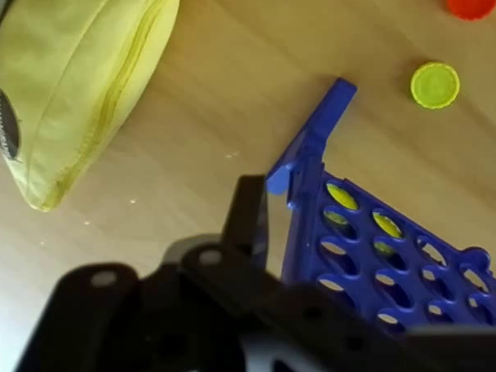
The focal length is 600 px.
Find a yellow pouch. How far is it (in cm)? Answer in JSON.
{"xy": [81, 39], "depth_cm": 35.0}
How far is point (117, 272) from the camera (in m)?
0.108
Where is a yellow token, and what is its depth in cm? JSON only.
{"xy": [436, 80], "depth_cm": 39.4}
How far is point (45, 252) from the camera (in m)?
0.469
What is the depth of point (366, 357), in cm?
8.2
